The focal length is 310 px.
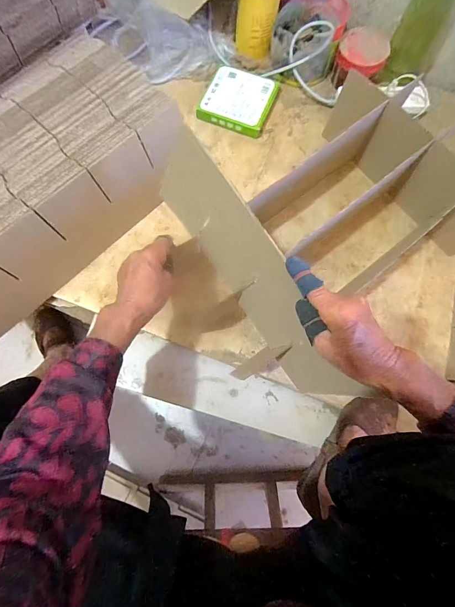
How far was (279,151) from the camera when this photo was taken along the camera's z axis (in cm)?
67.9

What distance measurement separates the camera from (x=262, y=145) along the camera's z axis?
67.2 cm

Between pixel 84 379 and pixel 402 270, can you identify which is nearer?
pixel 84 379

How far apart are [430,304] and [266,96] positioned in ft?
1.793

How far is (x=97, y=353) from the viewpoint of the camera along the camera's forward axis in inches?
13.29

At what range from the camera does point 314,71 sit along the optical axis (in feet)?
2.304

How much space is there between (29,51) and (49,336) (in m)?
0.575

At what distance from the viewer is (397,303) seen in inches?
22.82

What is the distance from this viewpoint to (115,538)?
1.262 ft

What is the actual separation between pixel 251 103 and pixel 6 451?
73.2cm

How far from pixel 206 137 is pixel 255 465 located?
76.3 centimetres

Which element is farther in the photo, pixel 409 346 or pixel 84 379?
pixel 409 346

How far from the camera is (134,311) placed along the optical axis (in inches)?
14.48

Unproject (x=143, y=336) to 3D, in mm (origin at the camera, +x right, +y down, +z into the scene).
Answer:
(-155, 60, 573)

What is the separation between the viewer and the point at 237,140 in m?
0.688

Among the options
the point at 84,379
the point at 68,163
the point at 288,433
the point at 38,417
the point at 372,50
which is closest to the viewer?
the point at 38,417

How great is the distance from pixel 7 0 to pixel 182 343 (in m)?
0.612

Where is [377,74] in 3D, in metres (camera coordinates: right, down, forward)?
(0.325, -0.496, 0.681)

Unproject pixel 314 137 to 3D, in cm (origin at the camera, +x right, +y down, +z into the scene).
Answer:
(19.6, -37.4, 70.5)

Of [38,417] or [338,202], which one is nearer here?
[38,417]

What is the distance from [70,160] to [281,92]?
1.611 feet

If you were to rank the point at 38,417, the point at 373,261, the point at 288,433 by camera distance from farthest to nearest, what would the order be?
the point at 373,261, the point at 288,433, the point at 38,417

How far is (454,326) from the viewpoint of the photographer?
1.815 feet
